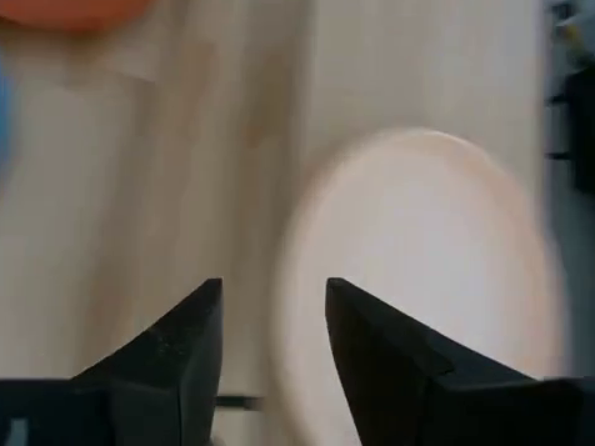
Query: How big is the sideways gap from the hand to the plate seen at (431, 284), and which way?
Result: Estimate: 9.3 centimeters right.
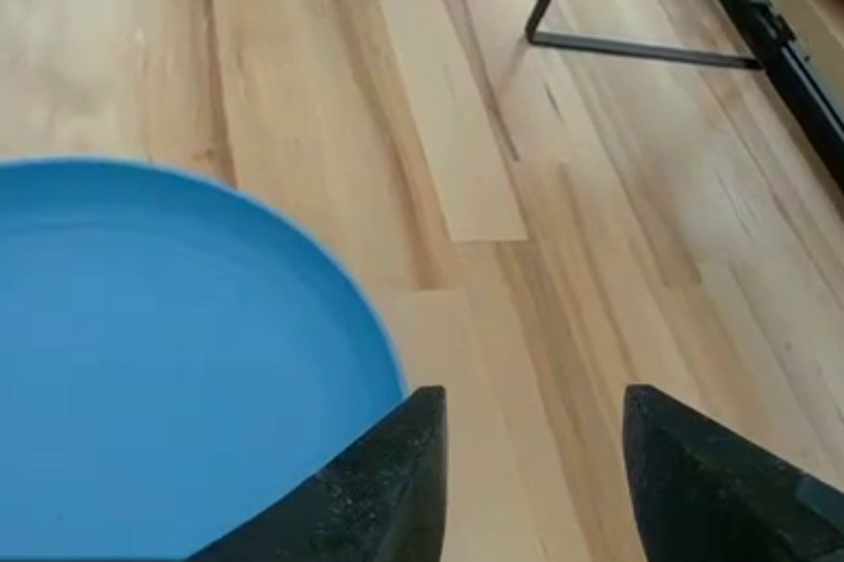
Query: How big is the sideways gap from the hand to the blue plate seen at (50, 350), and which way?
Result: Estimate: 15.7 centimeters left.
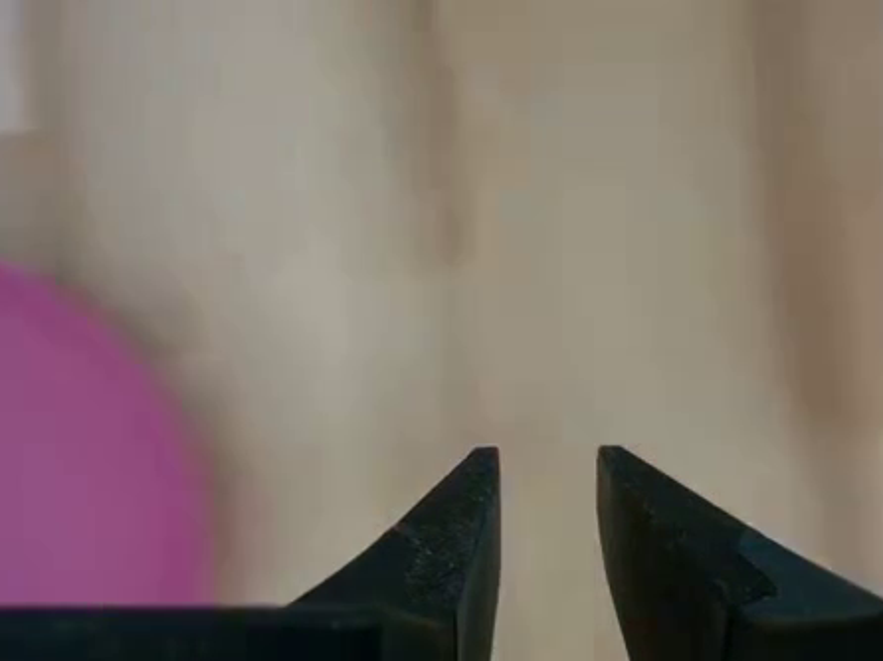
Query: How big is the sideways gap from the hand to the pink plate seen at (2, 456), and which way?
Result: Estimate: 16.2 centimeters left.
